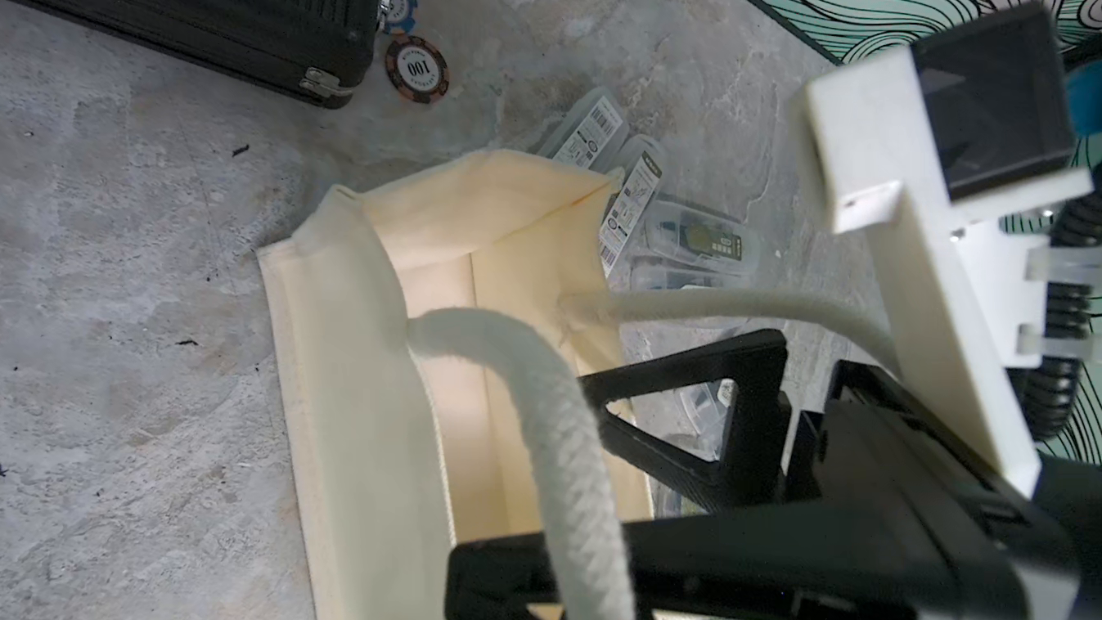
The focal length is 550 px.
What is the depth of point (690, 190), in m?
0.51
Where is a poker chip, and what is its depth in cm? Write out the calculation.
Pixel: (413, 62)
Edge pixels: (407, 99), (426, 41)
Apparent span = sqrt((426 - 407)^2 + (99 - 41)^2) = 61 px
Physical span: about 4.1 cm
Distance from the camera = focal length * physical span / apparent span = 550 * 4.1 / 61 = 37.0 cm
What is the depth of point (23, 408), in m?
0.23
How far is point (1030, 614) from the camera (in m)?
0.08
